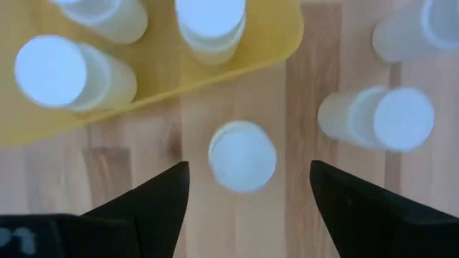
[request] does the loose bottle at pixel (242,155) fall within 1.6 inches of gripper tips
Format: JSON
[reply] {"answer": true}
